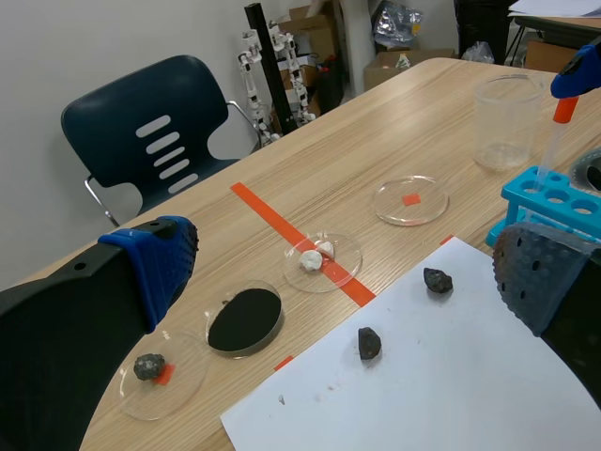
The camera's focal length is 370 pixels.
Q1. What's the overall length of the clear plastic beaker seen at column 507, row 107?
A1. About 119mm.

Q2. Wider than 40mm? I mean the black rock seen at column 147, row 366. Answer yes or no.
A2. No.

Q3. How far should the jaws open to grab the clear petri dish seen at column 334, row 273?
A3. About 90mm.

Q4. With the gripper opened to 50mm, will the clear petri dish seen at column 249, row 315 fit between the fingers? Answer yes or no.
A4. No.

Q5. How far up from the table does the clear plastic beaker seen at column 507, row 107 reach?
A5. About 92mm.

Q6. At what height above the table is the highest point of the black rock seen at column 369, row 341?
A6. About 25mm.

